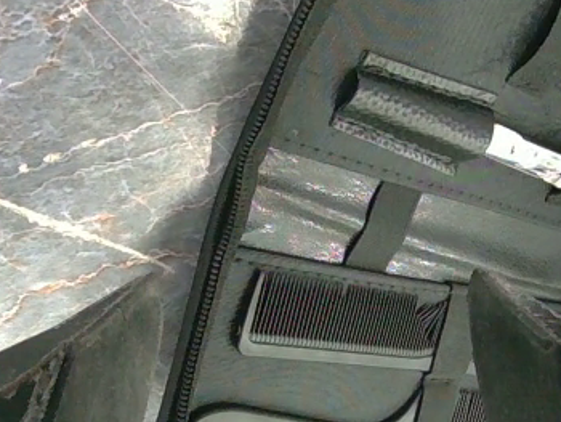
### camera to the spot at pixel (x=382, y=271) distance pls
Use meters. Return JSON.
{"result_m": 0.217}

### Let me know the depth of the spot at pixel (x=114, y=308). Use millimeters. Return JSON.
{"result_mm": 121}

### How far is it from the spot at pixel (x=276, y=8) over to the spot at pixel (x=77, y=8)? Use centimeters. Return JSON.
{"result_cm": 5.1}

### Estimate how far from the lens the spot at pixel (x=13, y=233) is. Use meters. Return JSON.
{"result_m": 0.170}

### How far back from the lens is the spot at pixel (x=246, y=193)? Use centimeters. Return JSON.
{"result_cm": 17.8}

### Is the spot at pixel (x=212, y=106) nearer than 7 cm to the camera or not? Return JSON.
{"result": false}

